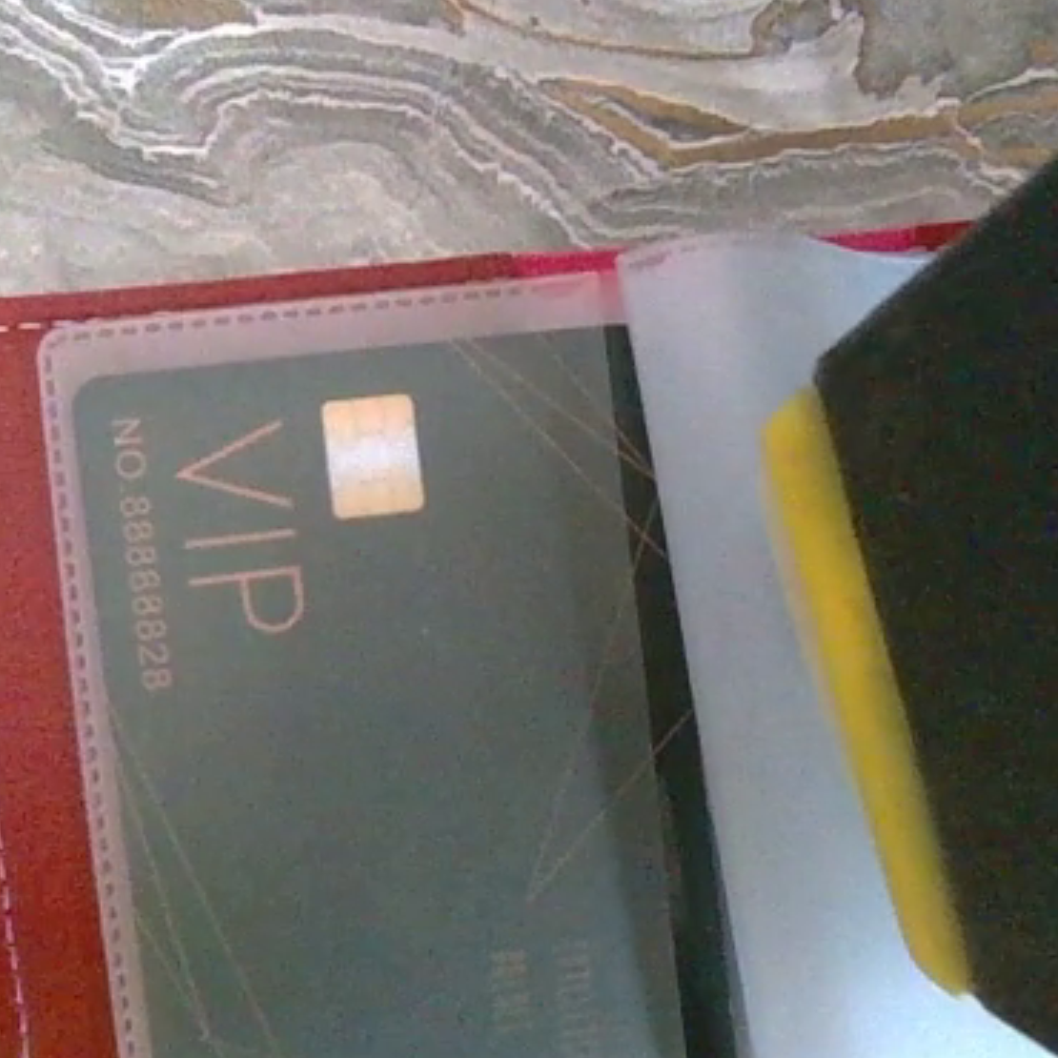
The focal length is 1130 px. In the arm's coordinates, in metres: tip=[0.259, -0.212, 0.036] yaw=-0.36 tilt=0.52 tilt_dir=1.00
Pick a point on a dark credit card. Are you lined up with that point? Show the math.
Dark credit card: at (384, 830)
Spot straight below the gripper: (507, 944)
Gap right in the picture: about -0.012 m
Gap up in the picture: about 0.012 m
Picture right, in the arm's axes = (cos(yaw), sin(yaw)) = (cos(-0.36), sin(-0.36)) = (0.936, -0.352)
Picture up, in the arm's axes = (-sin(yaw), cos(yaw)) = (0.352, 0.936)
Move = gap right * picture right + gap up * picture up = -0.012 * (0.936, -0.352) + 0.012 * (0.352, 0.936) = (-0.007, 0.015) m
Goal = tip + move = (0.259, -0.212) + (-0.007, 0.015) = (0.252, -0.197) m
Distance to move = sqrt((-0.007)^2 + 0.015^2) = 0.017 m
Lined up (within 0.02 m)? 0.017 < 0.02, so yes
